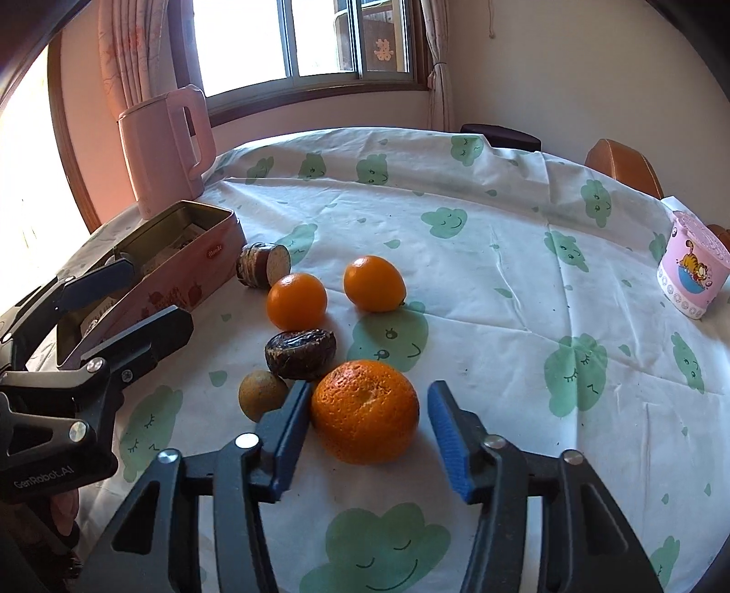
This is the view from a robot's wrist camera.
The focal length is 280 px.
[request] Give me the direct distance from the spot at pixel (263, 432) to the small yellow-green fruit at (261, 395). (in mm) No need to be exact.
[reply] 41 mm
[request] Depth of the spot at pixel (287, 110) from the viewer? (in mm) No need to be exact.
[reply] 1063 mm
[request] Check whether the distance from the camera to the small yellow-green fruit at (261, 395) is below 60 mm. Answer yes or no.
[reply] No
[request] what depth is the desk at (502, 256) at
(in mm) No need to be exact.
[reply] 209 mm
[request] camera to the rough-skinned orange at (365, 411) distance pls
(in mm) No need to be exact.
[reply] 97 mm
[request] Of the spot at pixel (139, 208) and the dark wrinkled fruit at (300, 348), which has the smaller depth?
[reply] The dark wrinkled fruit at (300, 348)
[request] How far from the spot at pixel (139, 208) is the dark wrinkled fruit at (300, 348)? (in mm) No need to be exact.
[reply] 495 mm
